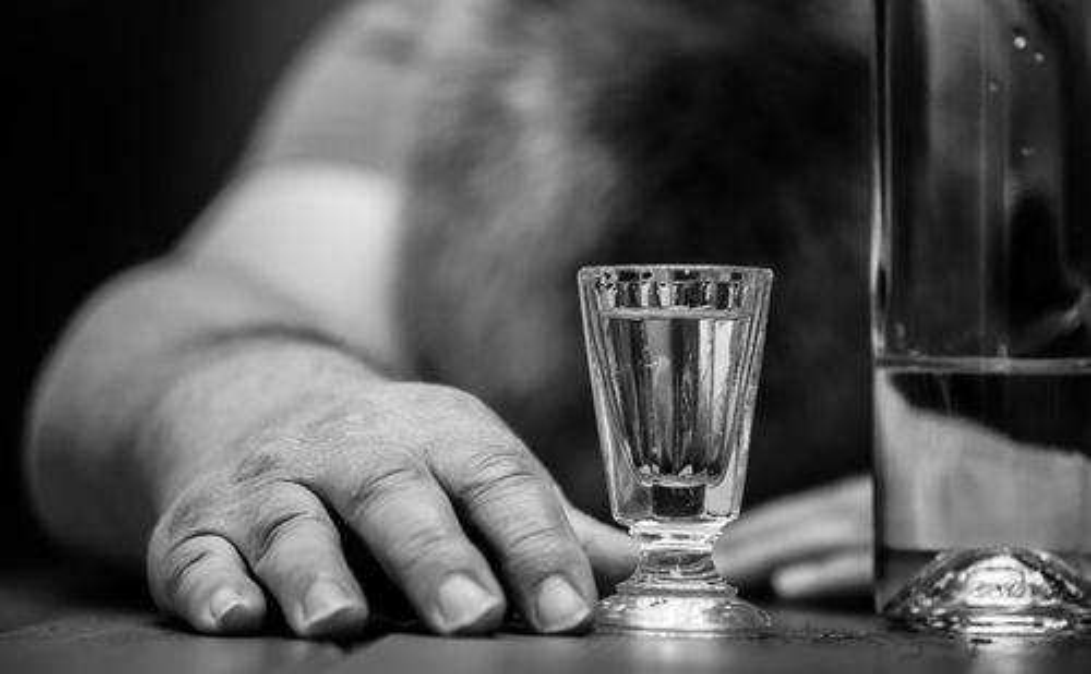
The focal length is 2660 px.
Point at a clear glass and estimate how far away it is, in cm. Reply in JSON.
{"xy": [675, 432], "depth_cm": 68.5}
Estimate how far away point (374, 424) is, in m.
0.710
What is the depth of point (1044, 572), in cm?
73.2
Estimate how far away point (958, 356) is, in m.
0.728
